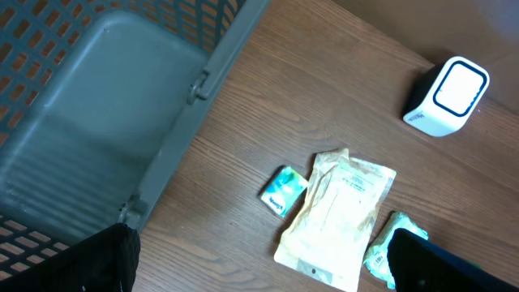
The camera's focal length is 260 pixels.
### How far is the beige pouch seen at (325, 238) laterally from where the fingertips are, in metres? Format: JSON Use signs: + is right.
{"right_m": 0.108}

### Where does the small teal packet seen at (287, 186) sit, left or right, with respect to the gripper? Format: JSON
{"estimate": "right"}

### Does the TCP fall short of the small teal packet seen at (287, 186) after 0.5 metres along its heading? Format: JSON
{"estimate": false}

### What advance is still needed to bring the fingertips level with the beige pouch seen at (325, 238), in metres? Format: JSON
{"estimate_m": 0.254}

